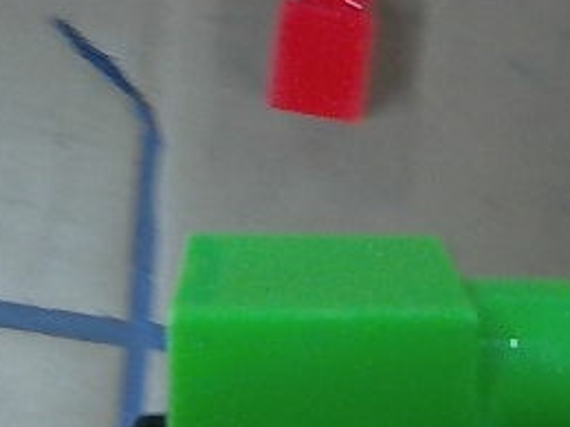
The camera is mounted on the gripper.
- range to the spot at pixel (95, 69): 38cm
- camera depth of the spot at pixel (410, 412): 13cm
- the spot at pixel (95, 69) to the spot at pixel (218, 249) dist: 25cm
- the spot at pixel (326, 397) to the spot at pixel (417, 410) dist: 1cm
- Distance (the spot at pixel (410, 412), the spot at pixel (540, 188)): 24cm
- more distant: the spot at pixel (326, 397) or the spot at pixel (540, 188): the spot at pixel (540, 188)
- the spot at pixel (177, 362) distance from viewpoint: 13cm
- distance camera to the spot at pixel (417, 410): 13cm
